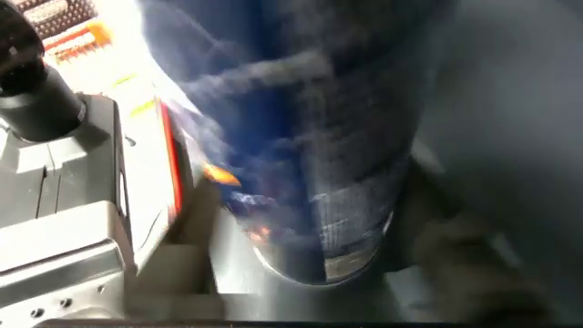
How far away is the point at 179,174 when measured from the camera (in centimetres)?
18.9

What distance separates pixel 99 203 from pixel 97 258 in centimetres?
6.6

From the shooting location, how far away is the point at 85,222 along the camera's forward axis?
12.98 inches

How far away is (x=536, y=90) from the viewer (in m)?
0.177

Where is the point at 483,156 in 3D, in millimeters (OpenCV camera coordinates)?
(105, -4, 162)

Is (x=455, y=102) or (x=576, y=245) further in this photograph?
(x=455, y=102)

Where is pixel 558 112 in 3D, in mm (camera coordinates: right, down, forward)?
(151, -29, 166)

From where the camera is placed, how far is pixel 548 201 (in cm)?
14.2

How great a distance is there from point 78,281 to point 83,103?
240 mm

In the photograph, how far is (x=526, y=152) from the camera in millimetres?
157

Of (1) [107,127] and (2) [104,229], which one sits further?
(1) [107,127]

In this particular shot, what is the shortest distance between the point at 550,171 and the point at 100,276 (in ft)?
1.288

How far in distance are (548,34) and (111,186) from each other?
0.442 meters

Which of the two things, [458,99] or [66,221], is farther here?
[66,221]

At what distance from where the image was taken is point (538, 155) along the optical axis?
155mm

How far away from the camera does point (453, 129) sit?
0.574ft

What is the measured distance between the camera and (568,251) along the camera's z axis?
5.10 inches

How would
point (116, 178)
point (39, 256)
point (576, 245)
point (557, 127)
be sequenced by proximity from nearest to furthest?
1. point (576, 245)
2. point (557, 127)
3. point (39, 256)
4. point (116, 178)

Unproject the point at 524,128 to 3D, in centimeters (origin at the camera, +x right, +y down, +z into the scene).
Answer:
(13.1, -1.9, 16.5)

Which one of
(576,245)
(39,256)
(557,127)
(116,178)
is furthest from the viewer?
(116,178)

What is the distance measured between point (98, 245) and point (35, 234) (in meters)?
0.072

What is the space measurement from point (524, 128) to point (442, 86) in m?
0.053

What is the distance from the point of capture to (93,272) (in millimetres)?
314
